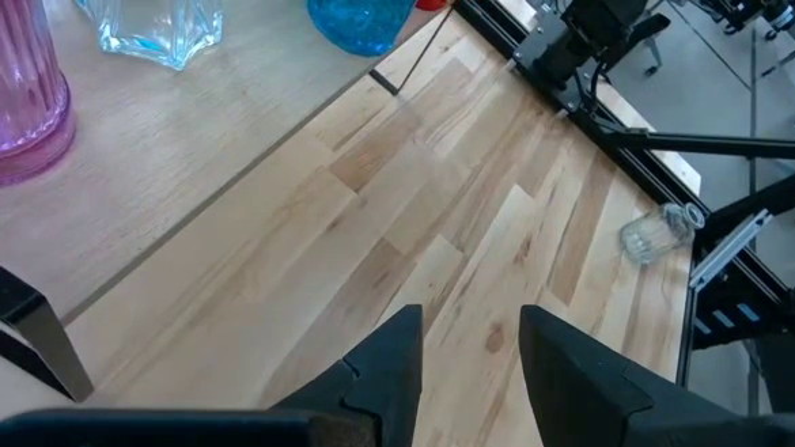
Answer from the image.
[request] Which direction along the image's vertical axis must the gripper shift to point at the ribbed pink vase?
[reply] Head up to aim at the ribbed pink vase.
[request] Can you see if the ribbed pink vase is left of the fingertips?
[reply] Yes
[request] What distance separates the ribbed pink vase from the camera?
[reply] Depth: 163 mm.
